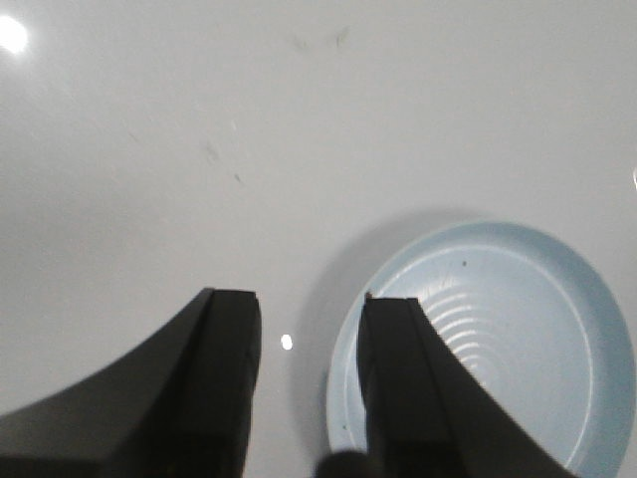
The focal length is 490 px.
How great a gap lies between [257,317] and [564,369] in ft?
0.844

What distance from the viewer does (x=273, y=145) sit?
259mm

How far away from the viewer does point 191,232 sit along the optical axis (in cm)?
25.0

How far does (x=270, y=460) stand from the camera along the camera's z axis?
25.7 centimetres

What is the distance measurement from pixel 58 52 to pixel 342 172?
0.497 feet

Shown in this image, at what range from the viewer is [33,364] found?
234 millimetres

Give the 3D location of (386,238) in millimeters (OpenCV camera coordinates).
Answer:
(38, 12, 273)

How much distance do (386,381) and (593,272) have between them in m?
0.261

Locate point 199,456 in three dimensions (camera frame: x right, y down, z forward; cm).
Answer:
(-1.8, 3.5, 7.3)

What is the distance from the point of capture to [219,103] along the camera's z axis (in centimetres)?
25.3

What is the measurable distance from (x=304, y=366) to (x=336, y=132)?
0.419 feet

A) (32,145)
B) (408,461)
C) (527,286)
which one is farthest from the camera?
(527,286)

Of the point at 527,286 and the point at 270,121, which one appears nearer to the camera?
the point at 270,121

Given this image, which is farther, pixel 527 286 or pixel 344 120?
pixel 527 286

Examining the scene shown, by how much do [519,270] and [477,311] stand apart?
0.117 feet

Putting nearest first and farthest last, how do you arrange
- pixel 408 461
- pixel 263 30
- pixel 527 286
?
pixel 408 461
pixel 263 30
pixel 527 286

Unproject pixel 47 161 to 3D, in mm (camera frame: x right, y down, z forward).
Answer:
(-130, -26, 235)

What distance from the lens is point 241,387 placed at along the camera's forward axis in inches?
3.29

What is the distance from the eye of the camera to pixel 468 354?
11.12 inches

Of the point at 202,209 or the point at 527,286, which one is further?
the point at 527,286

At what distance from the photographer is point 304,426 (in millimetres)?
262

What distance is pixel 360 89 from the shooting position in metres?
0.270

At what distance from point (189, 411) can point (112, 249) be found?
18.4 cm
